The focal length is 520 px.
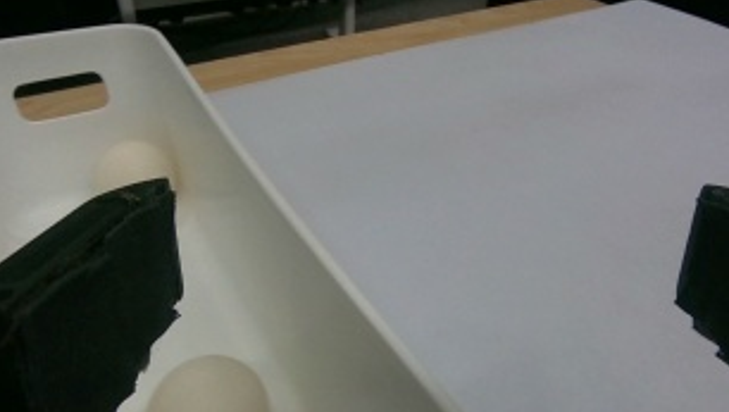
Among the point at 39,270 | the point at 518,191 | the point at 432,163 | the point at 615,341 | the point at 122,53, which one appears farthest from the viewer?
the point at 432,163

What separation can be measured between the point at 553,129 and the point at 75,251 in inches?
14.42

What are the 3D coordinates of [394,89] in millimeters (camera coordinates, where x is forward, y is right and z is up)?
(421, 25, 96)

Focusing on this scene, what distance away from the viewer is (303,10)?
229.8 centimetres

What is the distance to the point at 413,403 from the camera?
0.401 feet

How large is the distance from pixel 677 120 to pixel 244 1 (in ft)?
6.311

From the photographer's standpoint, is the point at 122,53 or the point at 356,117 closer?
the point at 122,53

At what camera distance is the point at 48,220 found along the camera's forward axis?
0.277 m

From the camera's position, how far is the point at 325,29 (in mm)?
2129

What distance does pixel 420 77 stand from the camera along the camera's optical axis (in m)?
0.438

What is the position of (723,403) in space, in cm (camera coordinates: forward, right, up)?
(21.5, 15.1, -8.3)

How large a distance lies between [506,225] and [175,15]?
2.114 m

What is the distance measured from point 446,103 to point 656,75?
0.219 meters

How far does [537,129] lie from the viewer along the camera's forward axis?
1.245 ft

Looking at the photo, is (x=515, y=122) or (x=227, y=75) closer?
(x=515, y=122)

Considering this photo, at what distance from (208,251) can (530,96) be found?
290mm

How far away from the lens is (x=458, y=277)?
0.264m

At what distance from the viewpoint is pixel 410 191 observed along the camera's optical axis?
0.317 meters

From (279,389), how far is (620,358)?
0.492 ft

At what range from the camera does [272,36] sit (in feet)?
6.802

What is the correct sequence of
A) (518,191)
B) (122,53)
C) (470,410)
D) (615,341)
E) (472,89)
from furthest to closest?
(472,89), (518,191), (122,53), (615,341), (470,410)

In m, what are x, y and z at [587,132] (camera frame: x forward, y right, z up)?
(0.381, 0.167, 0.056)

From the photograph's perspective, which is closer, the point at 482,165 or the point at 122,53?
the point at 122,53
